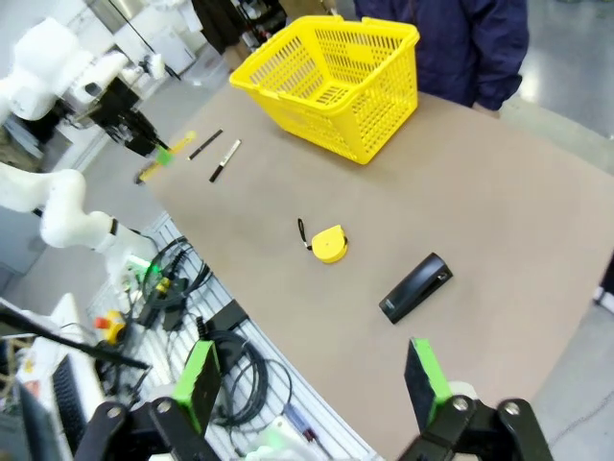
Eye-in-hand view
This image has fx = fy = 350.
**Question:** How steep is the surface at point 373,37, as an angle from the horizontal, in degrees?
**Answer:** 87

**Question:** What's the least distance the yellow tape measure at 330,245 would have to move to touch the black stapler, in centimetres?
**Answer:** 12.5

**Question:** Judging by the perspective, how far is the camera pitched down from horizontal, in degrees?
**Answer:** 51

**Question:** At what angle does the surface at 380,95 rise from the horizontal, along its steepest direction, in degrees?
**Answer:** 79

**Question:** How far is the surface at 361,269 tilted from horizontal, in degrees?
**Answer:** 0

